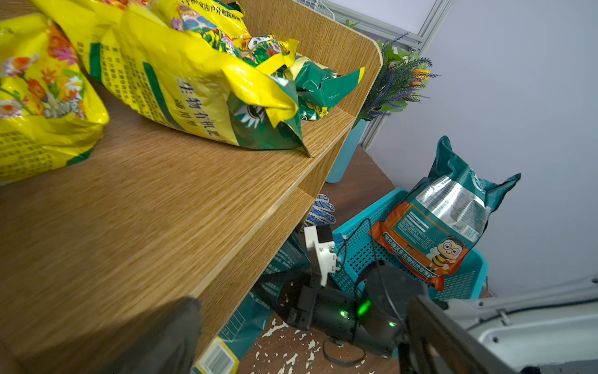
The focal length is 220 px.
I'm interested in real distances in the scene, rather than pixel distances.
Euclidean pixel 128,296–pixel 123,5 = 11 cm
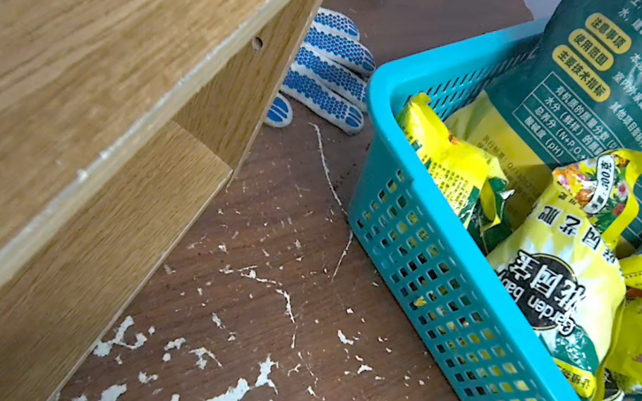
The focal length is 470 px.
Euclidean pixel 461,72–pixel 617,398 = 21 cm
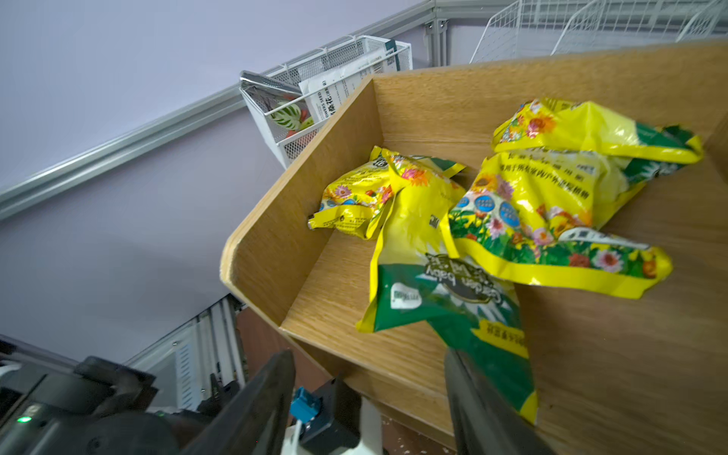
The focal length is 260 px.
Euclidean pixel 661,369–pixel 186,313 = 79 cm
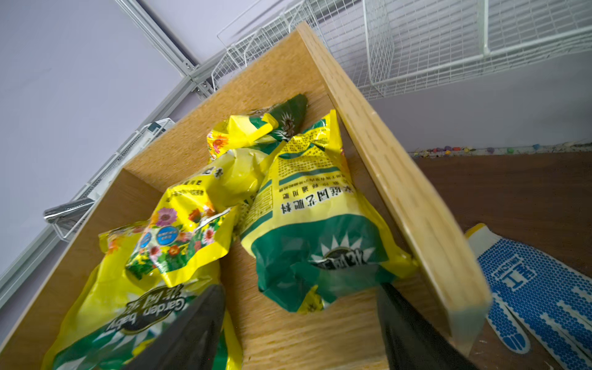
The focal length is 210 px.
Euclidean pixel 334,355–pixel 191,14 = 68 cm
